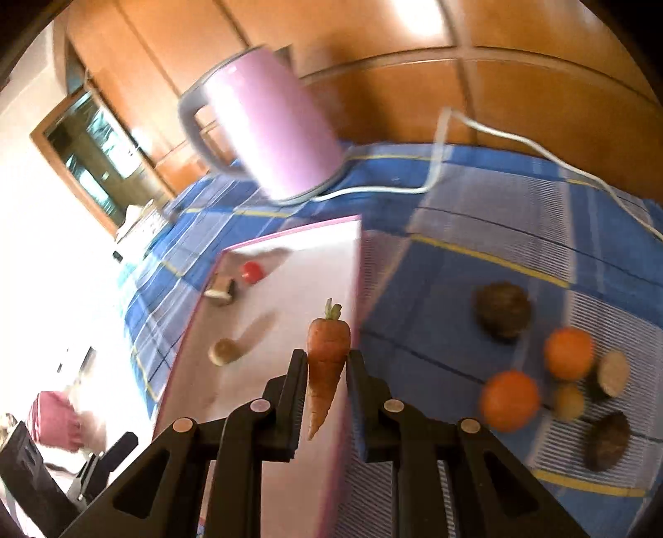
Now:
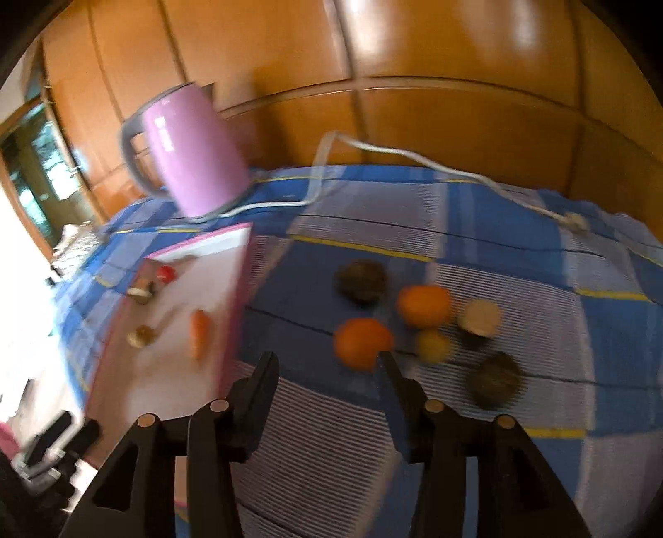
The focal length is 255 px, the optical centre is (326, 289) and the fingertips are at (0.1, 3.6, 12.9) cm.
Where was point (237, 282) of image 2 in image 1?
[350, 290]
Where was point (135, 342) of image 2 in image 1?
[215, 359]
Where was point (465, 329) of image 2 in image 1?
[601, 387]
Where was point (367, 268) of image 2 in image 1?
[514, 299]
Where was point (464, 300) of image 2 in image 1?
[594, 341]
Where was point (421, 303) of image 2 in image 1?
[568, 353]
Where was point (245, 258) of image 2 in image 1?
[357, 260]
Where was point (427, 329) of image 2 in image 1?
[570, 383]
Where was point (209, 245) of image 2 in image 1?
[305, 239]
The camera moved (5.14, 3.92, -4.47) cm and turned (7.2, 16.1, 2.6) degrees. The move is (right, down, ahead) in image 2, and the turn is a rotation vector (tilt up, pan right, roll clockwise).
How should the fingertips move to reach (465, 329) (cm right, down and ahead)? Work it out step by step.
Same point in image 1: (601, 387)
Lens distortion: too large to triangulate
Depth by eye ≈ 16.4 cm
Right of the camera ≈ 10.2 cm
Down from the camera ≈ 3.0 cm
Offset = (right, down, depth) - fingertips = (10.2, 3.0, 16.4) - (0.1, 3.6, 12.9) = (10.1, -0.6, 3.5) cm
Would closing now pinch that exact spot? no
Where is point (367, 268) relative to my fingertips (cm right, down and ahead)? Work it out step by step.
Same point in image 1: (514, 299)
Lens distortion: too large to triangulate
Depth by eye ≈ 21.7 cm
Right of the camera = (x - centre x) * depth / focal length = (367 - 326) * 21.7 / 255 = 3.5 cm
Down from the camera = (y - centre y) * depth / focal length = (268 - 289) * 21.7 / 255 = -1.8 cm
Offset = (right, down, depth) - fingertips = (3.5, -1.8, 21.7) - (0.1, 3.6, 12.9) = (3.4, -5.4, 8.8) cm
Would closing now pinch that exact spot? no
